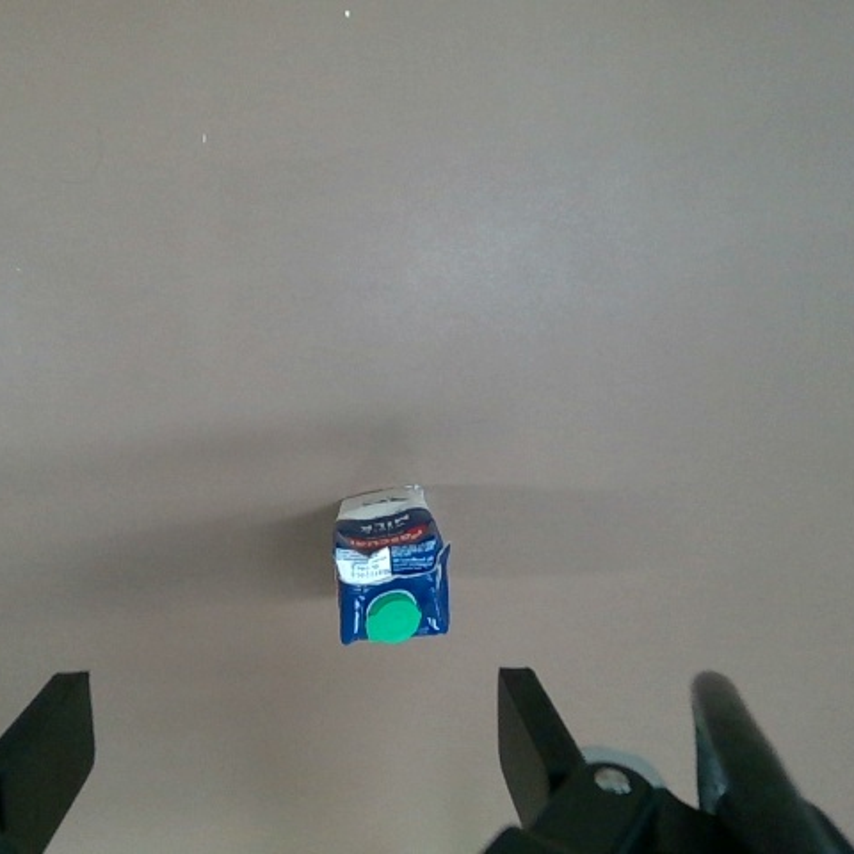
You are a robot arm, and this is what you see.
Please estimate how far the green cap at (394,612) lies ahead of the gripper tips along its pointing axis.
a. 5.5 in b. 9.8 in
b.
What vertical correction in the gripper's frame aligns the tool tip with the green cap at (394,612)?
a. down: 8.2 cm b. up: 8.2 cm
a.
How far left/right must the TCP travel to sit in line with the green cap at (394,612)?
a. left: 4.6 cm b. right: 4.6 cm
b.
